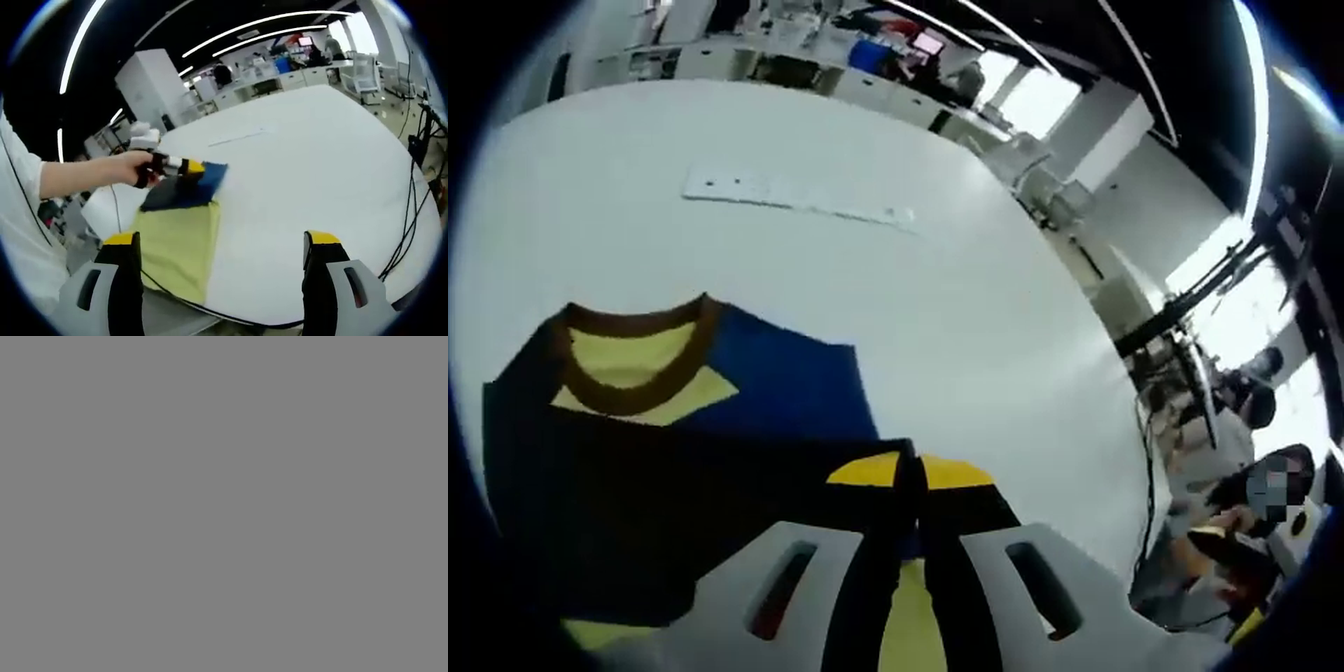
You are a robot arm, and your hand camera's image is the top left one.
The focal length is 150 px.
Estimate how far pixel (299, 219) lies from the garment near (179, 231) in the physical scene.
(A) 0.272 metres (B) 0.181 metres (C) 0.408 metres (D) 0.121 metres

A

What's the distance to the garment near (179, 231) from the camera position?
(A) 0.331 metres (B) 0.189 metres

A

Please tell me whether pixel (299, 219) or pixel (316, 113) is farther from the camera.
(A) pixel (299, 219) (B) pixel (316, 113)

B

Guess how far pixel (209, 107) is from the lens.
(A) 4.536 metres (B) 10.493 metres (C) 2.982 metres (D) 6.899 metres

A

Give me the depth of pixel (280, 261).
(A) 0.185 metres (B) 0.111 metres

A

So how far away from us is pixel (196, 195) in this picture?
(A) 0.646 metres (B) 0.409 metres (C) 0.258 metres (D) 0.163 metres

B

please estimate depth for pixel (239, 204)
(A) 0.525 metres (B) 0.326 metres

B

